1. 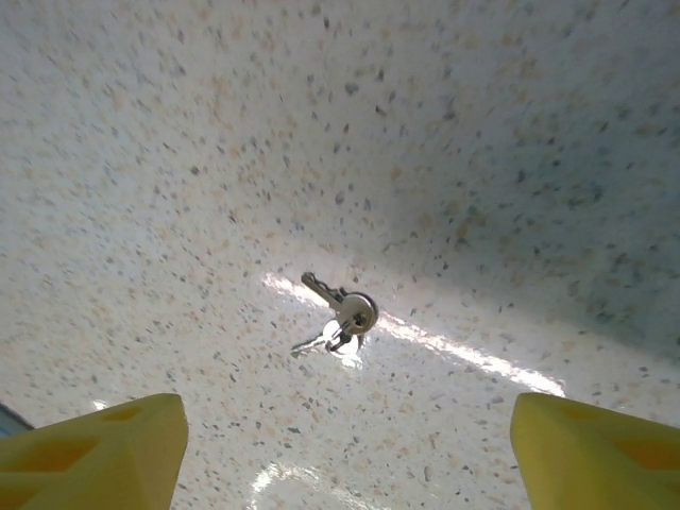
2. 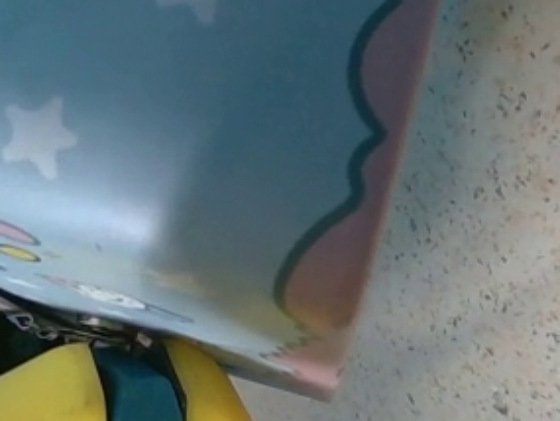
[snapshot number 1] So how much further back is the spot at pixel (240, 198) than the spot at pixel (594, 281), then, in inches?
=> 1.7
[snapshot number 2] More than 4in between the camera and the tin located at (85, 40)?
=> no
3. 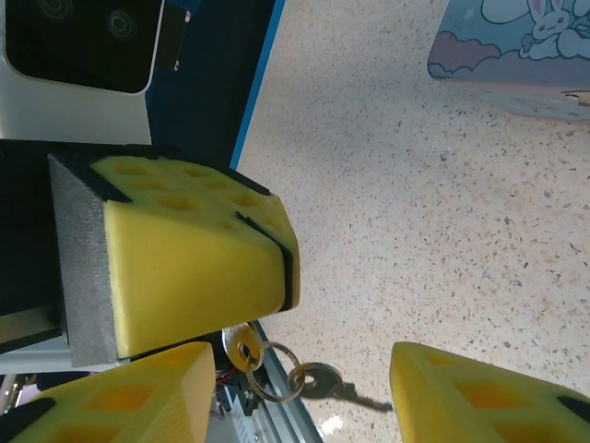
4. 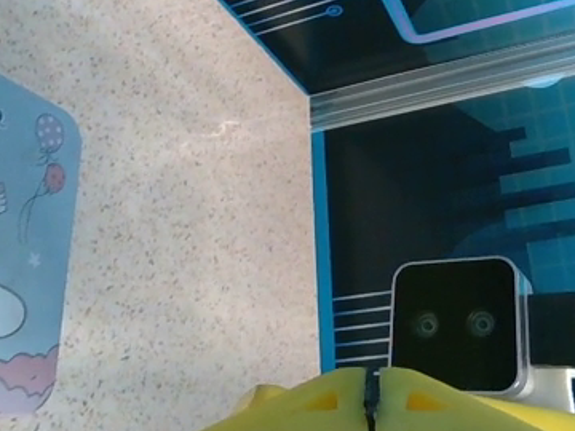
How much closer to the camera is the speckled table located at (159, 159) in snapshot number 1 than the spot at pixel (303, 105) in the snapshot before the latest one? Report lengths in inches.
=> 12.6
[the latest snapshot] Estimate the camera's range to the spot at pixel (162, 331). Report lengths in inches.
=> 17.8
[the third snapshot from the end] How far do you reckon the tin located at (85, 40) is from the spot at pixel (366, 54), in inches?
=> 0.9
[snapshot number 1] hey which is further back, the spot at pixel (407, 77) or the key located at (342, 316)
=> key located at (342, 316)
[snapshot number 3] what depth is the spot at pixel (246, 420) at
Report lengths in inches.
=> 18.9
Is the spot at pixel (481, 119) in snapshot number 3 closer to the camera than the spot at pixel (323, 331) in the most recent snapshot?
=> yes
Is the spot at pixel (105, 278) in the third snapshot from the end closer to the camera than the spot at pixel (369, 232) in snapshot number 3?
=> yes
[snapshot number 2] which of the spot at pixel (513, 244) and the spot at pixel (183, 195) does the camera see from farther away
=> spot at pixel (513, 244)
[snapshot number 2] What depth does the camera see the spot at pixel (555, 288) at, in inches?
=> 9.2
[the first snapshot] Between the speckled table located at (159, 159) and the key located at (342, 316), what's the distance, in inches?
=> 3.8
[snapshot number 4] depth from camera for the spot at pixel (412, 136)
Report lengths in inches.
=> 31.0
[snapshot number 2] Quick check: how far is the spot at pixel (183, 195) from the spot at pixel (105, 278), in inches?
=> 0.8
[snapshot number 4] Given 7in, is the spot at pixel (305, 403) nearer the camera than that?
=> yes
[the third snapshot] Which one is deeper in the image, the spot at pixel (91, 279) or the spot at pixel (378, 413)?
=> spot at pixel (378, 413)
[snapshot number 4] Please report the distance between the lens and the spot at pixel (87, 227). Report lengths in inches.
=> 15.8
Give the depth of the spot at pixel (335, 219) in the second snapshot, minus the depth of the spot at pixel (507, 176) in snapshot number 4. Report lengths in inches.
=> -25.8
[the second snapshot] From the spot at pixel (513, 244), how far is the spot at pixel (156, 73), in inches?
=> 8.0
